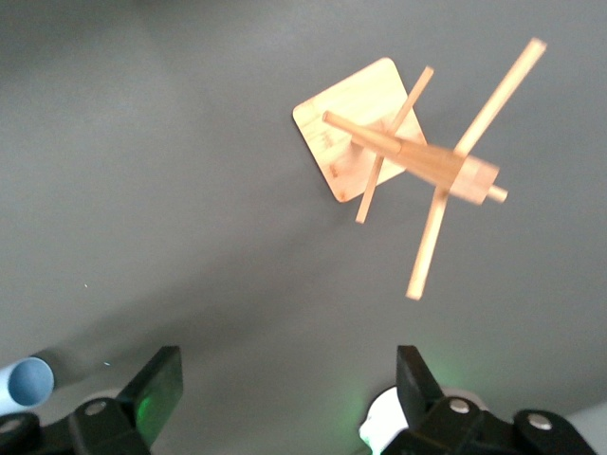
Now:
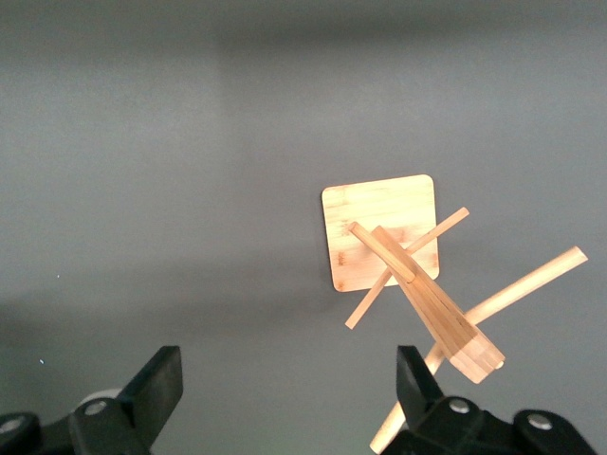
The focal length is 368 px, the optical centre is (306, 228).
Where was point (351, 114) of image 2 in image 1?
[291, 24]
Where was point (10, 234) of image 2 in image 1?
[26, 264]
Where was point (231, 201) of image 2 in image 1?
[211, 155]
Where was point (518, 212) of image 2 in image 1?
[486, 62]
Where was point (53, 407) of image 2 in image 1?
hidden
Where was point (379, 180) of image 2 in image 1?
[342, 80]
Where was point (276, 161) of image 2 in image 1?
[237, 100]
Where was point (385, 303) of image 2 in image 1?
[390, 198]
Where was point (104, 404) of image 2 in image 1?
on the gripper
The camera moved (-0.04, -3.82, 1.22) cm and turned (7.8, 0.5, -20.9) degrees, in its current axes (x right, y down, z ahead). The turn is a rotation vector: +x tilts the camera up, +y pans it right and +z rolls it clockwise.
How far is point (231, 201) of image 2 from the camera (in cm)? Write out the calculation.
In image 1: (211, 155)
Lens distortion: small
With the camera's turn undone = (211, 155) rotated by (-7.8, -0.5, 20.9) degrees = (233, 176)
Parallax in y = 176 - 201 = -25 px
Pixels from centre = 176 - 228 = -52 px
Depth = (focal length * move down - pixels from centre * move ahead) / parallax = (368 * (-3.82) - (-52) * 1.22) / (-25) = (-1405.76 - (-63.44)) / (-25) = -1342.32 / (-25) = 53.7 cm
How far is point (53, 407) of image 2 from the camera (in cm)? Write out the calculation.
In image 1: hidden, so can't triangulate
Estimated depth: about 61.2 cm
